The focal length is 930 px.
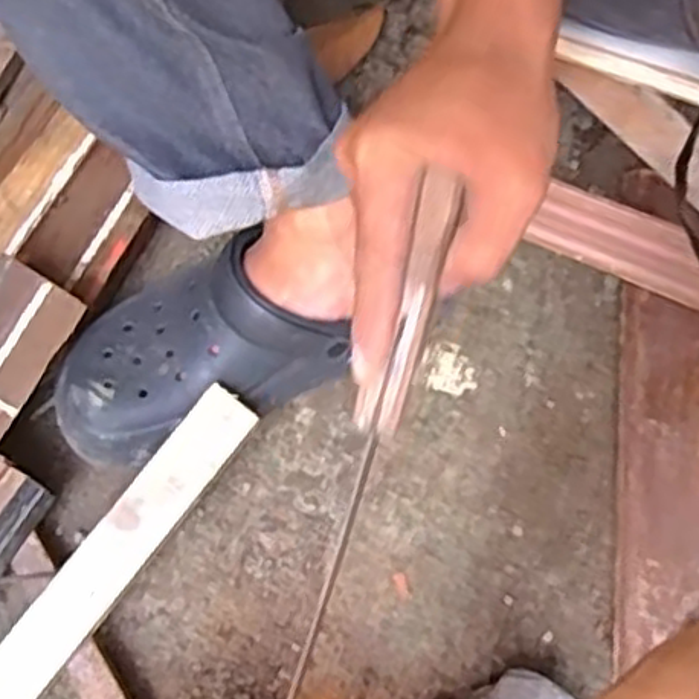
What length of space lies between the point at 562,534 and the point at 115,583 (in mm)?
281

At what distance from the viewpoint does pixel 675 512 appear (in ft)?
1.988

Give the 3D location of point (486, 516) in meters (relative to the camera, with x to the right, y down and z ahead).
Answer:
(0.085, 0.107, 0.613)

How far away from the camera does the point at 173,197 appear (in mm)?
517

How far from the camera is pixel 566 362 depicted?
2.194 ft

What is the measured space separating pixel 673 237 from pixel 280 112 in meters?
0.248

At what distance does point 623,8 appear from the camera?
0.436 m

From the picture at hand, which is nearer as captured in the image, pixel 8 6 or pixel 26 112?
pixel 8 6

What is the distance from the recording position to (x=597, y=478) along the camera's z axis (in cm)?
62.8

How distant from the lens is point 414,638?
0.574m

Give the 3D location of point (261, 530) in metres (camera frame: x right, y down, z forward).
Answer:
(-0.059, 0.117, 0.606)

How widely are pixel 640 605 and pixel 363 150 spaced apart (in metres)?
0.365

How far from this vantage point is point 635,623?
0.579 metres

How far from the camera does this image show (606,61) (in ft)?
1.690

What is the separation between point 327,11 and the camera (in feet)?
2.722

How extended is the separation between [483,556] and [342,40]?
1.429 feet

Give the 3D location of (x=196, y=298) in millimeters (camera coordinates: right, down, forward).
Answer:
(-101, -33, 597)

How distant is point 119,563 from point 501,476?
25.1 centimetres

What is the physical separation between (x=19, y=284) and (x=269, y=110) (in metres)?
0.178
